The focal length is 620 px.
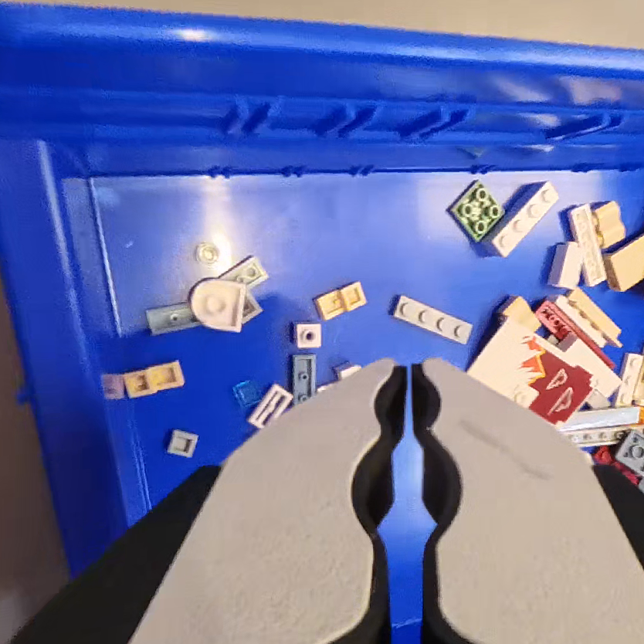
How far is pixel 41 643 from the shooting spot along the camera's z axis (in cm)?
7.1

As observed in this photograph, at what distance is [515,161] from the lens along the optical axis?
8.82 inches

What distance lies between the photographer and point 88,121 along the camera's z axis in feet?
0.487

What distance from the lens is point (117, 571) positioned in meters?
0.079

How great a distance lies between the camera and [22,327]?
0.157 metres
